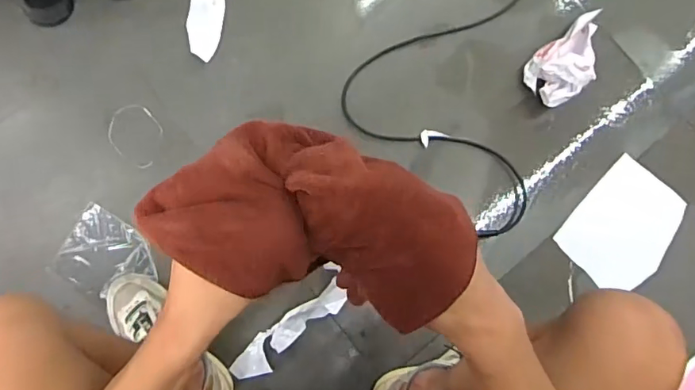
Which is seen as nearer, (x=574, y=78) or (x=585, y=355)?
(x=585, y=355)

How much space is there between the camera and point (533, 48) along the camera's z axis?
96.0cm

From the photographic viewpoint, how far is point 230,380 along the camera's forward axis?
81.4 centimetres

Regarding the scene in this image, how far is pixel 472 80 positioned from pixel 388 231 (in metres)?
0.72

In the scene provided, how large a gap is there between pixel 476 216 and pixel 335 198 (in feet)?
2.10

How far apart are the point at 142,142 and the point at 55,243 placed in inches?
9.17

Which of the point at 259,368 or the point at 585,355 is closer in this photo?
the point at 585,355

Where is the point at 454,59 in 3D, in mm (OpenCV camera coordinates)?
(207, -264, 958)

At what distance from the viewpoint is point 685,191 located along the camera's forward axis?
93.8cm

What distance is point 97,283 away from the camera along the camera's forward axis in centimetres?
85.4

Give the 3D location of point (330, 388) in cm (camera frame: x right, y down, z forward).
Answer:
(-3.0, 34.3, 86.3)

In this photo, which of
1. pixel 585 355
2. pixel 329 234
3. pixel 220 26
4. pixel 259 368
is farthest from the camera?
pixel 220 26

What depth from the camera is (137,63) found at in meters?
0.90

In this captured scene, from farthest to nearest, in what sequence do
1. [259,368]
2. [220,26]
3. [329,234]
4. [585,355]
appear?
[220,26]
[259,368]
[585,355]
[329,234]

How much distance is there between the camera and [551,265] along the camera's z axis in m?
0.91

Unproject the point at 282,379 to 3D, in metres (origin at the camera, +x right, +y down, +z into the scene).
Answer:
(-0.112, 0.320, 0.845)

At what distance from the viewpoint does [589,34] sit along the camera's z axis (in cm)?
96.2

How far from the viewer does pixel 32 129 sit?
88.7cm

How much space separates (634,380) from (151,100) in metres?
0.85

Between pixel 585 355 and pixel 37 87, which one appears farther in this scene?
pixel 37 87

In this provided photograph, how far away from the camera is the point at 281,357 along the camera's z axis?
0.86 meters

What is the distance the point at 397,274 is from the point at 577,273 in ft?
2.32

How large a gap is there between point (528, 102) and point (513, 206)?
0.695 ft
